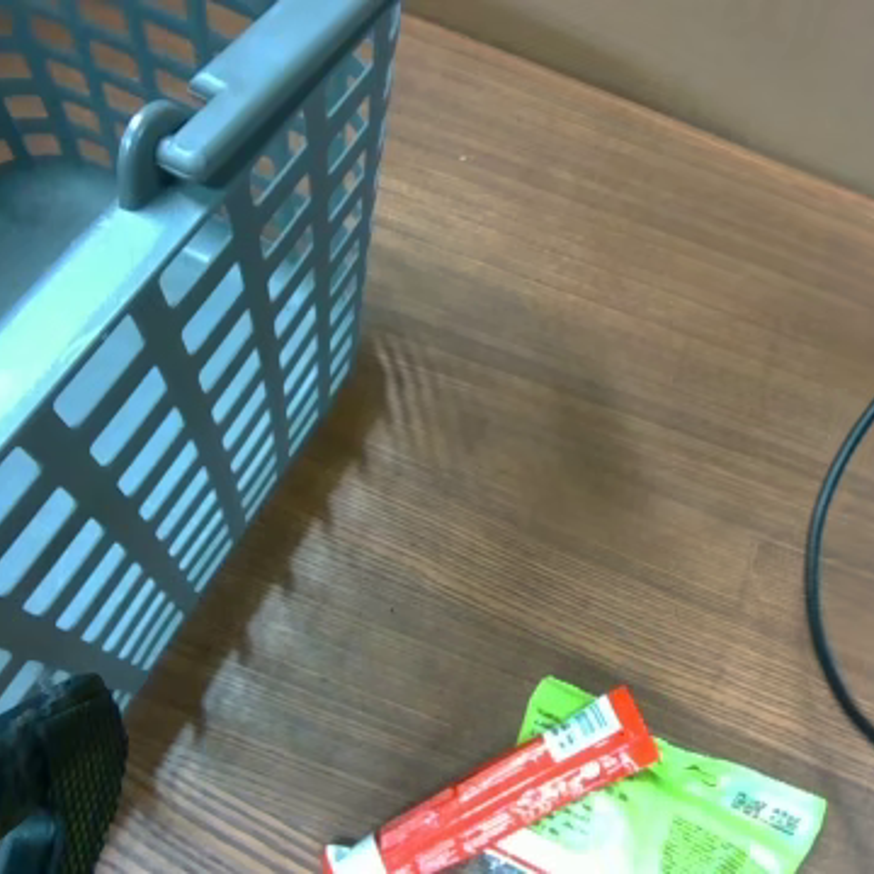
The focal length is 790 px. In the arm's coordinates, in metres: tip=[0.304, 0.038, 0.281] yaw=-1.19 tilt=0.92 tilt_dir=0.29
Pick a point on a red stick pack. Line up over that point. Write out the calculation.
Red stick pack: at (530, 782)
Going straight down, the gripper lands at: (434, 796)
Offset right in the picture ≈ 0.040 m
Offset up in the picture ≈ 0.006 m
Picture right, in the arm's axes = (cos(yaw), sin(yaw)) = (cos(-1.19), sin(-1.19)) = (0.372, -0.928)
Picture up, in the arm's axes = (-sin(yaw), cos(yaw)) = (0.928, 0.372)
Move = offset right × picture right + offset up × picture up = 0.040 × (0.372, -0.928) + 0.006 × (0.928, 0.372) = (0.020, -0.035) m
Target = tip + move = (0.304, 0.038) + (0.020, -0.035) = (0.324, 0.003) m
Distance to move = √(0.020² + (-0.035)²) = 0.040 m
Already lined up (within 0.02 m)? 0.040 ≥ 0.02, so no
